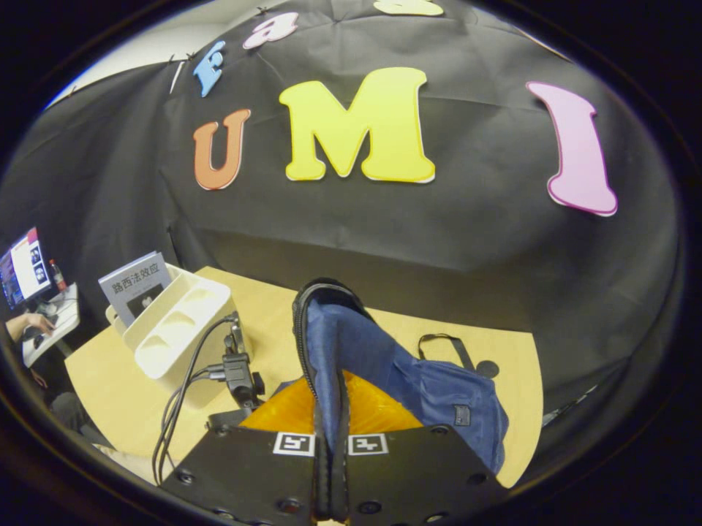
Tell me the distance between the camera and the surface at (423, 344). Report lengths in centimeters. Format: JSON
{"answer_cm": 49.7}

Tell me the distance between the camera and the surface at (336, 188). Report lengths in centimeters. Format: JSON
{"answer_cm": 52.5}

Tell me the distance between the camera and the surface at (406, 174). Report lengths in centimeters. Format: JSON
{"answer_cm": 44.8}

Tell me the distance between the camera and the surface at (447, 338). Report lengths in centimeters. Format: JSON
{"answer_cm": 50.7}

